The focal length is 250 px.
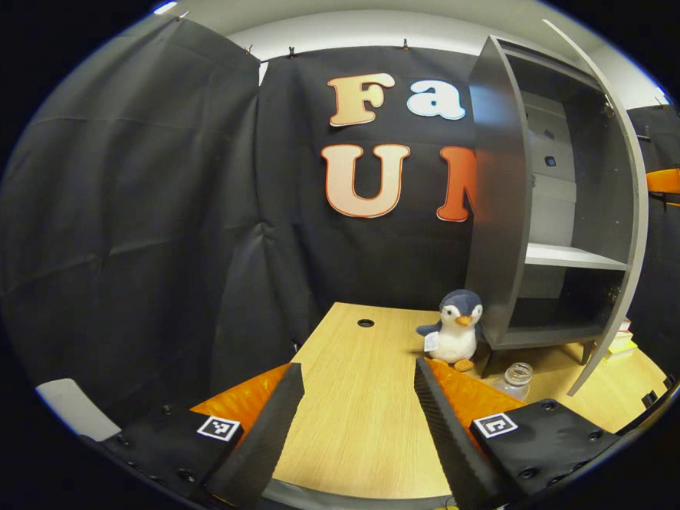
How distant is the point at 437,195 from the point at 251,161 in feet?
2.500

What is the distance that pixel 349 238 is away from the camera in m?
0.979

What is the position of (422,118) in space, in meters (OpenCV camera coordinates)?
(0.319, -0.619, 0.796)

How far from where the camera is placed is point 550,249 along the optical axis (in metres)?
0.455

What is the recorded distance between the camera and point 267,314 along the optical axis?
38.18 inches

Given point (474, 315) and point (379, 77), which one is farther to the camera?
point (379, 77)

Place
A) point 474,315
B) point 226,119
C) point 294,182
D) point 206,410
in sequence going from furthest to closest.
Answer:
point 294,182 > point 226,119 > point 474,315 > point 206,410

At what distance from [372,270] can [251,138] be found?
32.26 inches

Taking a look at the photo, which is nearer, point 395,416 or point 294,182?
point 395,416

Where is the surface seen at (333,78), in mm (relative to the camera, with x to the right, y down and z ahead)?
(-43, -915, 847)

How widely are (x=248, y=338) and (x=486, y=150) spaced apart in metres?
1.117

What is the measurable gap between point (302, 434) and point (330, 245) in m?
0.799

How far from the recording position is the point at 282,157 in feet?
3.128

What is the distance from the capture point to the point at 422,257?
2.984 ft

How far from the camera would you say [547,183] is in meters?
0.559

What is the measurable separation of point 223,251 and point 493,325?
862 millimetres

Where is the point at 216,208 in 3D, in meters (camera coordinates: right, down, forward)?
(-0.429, -0.179, 0.761)

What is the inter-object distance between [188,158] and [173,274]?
16.02 inches

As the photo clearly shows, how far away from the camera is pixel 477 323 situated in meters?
0.535

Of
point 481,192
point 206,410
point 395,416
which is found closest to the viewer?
point 206,410

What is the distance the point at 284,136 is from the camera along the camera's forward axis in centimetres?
93.2

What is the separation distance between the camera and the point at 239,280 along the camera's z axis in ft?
2.884

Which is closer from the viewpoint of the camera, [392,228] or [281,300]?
[392,228]
